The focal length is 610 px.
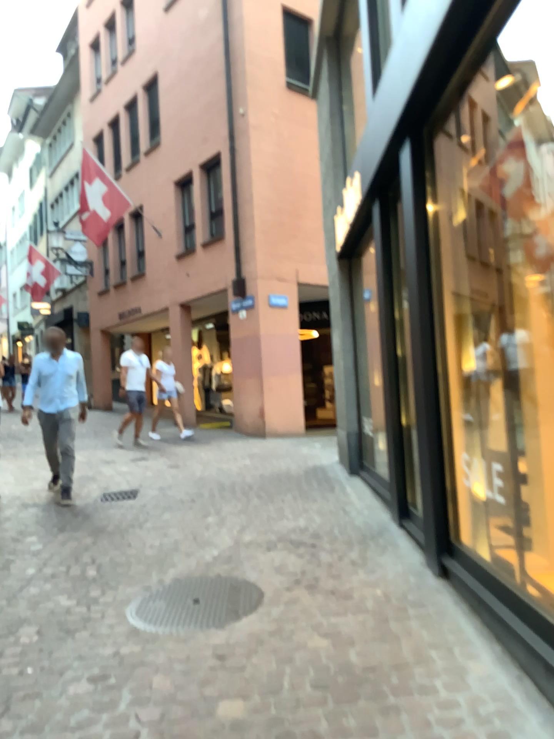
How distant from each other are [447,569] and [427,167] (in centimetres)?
216

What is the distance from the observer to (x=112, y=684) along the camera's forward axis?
240cm

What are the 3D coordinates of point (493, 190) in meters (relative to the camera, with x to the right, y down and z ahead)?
(1.24, -0.98, 3.49)

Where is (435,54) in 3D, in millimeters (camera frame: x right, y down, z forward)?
(753, -1443, 2879)

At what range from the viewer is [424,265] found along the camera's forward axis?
11.3 ft

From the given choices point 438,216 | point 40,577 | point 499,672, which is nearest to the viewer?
point 499,672

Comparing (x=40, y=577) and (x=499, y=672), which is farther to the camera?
(x=40, y=577)

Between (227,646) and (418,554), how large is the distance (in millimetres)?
1424

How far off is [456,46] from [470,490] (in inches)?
80.9

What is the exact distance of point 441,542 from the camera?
3283 millimetres

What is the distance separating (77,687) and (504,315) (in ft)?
9.29

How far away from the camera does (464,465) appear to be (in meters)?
2.88

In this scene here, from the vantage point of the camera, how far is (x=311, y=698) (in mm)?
2215

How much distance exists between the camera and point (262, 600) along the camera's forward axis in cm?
313

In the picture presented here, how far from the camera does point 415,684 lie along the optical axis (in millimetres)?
2252

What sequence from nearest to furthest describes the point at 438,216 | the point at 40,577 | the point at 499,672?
the point at 499,672 < the point at 438,216 < the point at 40,577

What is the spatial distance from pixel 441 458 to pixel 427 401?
323mm

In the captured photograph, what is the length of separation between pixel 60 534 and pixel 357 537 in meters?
2.22

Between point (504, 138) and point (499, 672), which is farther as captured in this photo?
point (504, 138)

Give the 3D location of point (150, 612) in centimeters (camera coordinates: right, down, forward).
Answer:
(-63, 125, 306)

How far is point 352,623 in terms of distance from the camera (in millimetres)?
2789

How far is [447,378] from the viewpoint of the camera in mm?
3172

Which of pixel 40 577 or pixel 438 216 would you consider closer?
pixel 438 216
